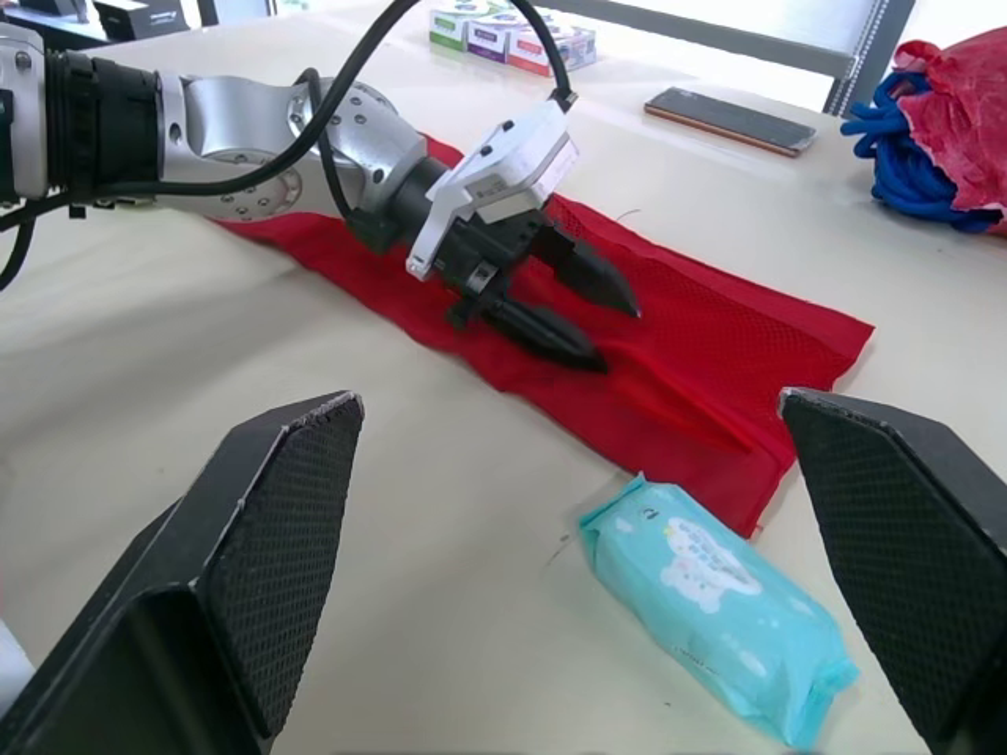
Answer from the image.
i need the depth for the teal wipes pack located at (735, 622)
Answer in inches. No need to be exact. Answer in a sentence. Seen from the camera, the teal wipes pack located at (735, 622) lies at a depth of 8 in.
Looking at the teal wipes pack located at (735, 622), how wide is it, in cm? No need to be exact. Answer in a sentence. For the teal wipes pack located at (735, 622), the width is 5 cm.
